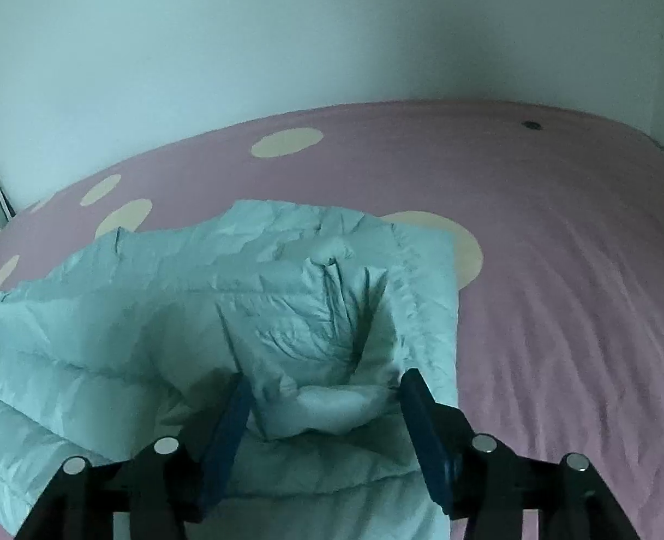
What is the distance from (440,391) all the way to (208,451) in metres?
0.12

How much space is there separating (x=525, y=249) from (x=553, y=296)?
5.5 cm

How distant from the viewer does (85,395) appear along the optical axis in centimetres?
18.2

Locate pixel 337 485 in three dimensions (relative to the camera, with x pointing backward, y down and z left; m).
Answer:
(-0.132, 0.099, -0.003)

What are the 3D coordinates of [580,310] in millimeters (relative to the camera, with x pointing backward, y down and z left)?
(-207, 27, -194)

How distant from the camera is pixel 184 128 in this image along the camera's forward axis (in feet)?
2.01

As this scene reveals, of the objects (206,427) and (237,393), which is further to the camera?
(237,393)

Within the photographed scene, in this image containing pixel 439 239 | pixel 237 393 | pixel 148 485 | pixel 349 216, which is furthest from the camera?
pixel 349 216

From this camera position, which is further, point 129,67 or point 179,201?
point 129,67

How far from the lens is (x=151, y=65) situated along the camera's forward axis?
51.4 cm

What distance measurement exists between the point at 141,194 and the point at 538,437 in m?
0.58

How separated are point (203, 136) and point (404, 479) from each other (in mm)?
667

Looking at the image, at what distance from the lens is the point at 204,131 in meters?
0.62

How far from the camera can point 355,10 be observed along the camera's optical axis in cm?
45.4

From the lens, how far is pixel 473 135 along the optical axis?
42.6cm

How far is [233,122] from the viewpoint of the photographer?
60.9 centimetres

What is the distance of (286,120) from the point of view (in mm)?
557

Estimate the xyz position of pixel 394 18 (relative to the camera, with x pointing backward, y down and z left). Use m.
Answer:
(-0.460, -0.444, -0.109)

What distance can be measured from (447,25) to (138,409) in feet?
2.24

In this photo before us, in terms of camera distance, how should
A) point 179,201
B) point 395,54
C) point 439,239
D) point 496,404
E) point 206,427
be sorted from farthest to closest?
point 395,54 → point 179,201 → point 439,239 → point 496,404 → point 206,427

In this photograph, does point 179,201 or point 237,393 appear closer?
point 237,393

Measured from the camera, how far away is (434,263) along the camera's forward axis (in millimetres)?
210

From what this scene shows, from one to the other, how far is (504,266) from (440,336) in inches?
4.61
